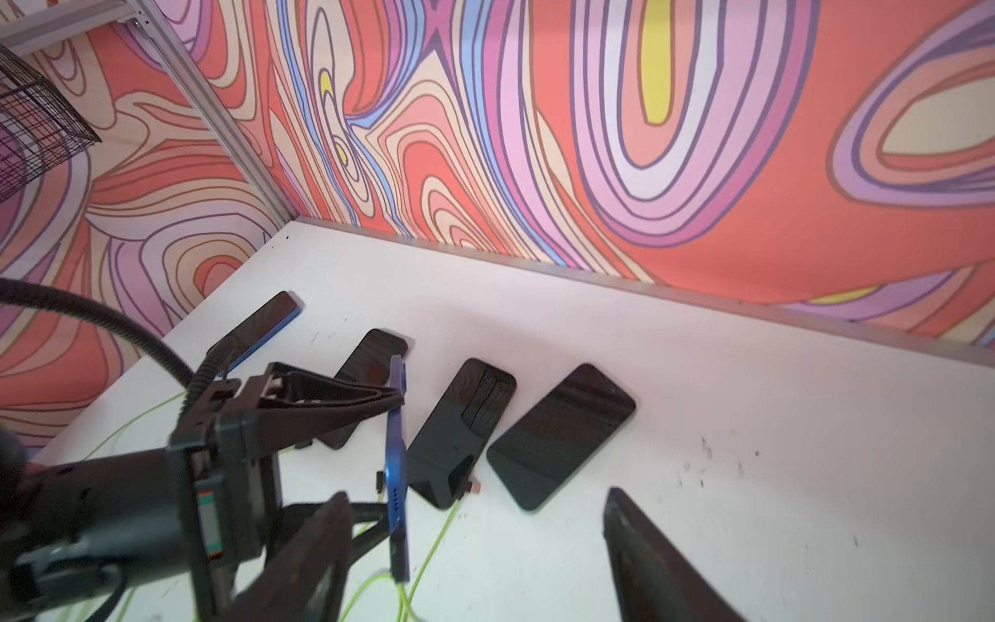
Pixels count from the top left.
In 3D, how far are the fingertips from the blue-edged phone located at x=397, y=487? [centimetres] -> 7.8
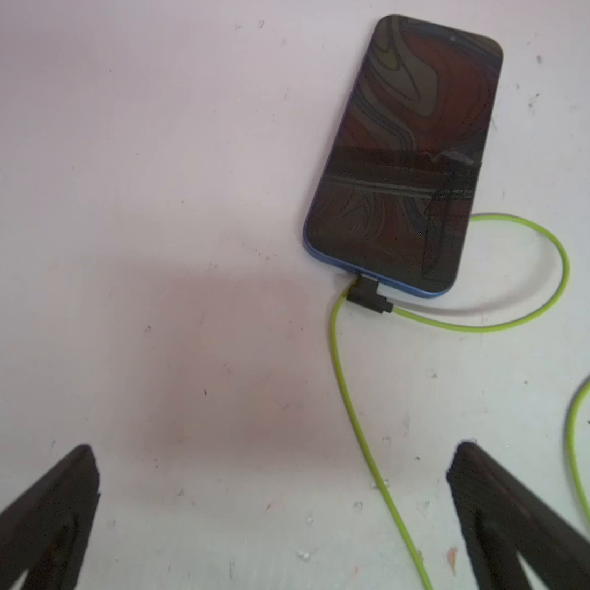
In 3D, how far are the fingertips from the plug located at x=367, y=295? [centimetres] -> 8.9
